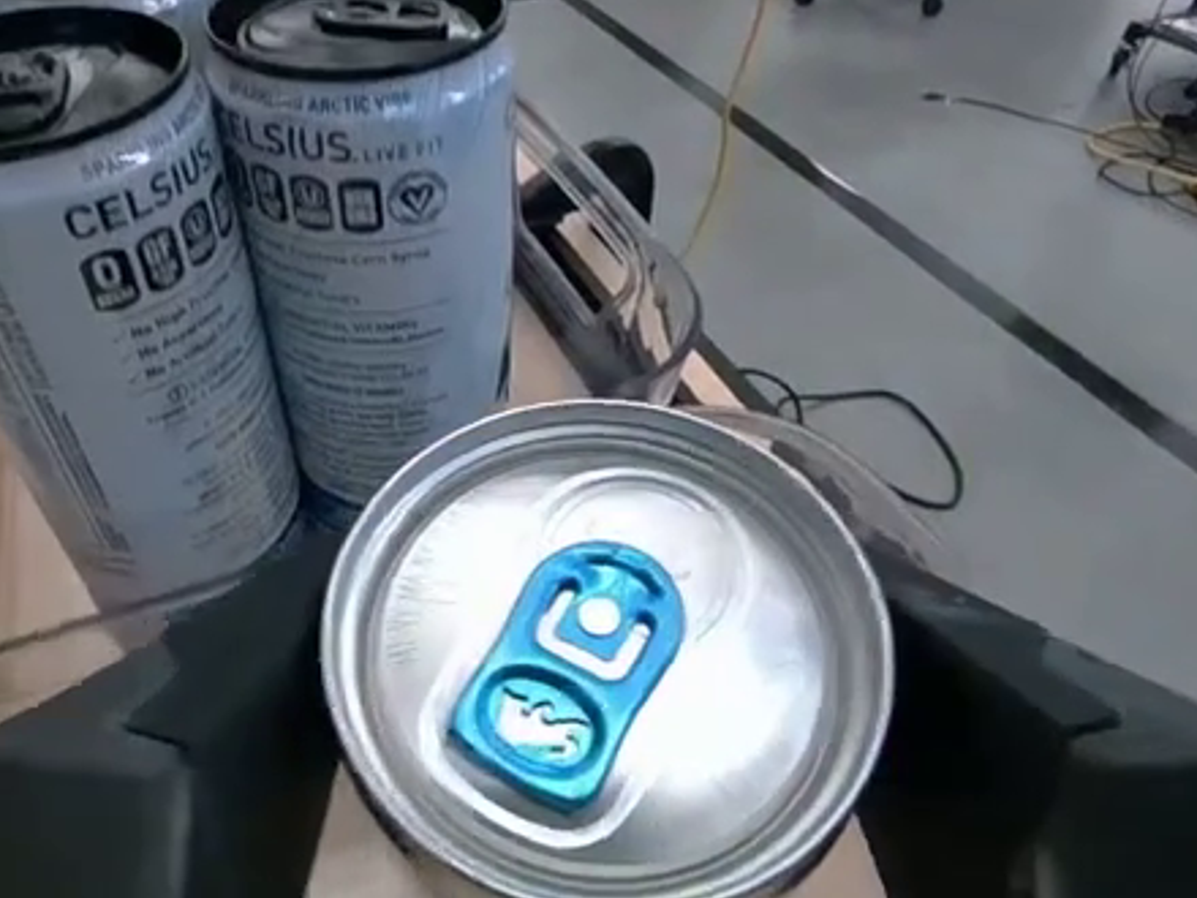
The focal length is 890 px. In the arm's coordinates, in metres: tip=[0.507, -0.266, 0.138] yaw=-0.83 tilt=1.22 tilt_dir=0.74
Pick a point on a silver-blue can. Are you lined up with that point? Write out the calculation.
Silver-blue can: pixel (602, 657)
Going straight down, the gripper lands at: (571, 569)
Offset right in the image: about 0.000 m
Offset up in the image: about -0.023 m
Image right, in the arm's axes = (cos(yaw), sin(yaw)) = (cos(-0.83), sin(-0.83)) = (0.675, -0.738)
Image up, in the arm's axes = (-sin(yaw), cos(yaw)) = (0.738, 0.675)
Move = offset right * image right + offset up * image up = 0.000 * (0.675, -0.738) + (-0.023) * (0.738, 0.675) = (-0.017, -0.016) m
New position = tip + move = (0.507, -0.266) + (-0.017, -0.016) = (0.490, -0.282) m
Length of the move = sqrt((-0.017)^2 + (-0.016)^2) = 0.023 m
Lined up (within 0.02 m)? 0.023 >= 0.02, so no
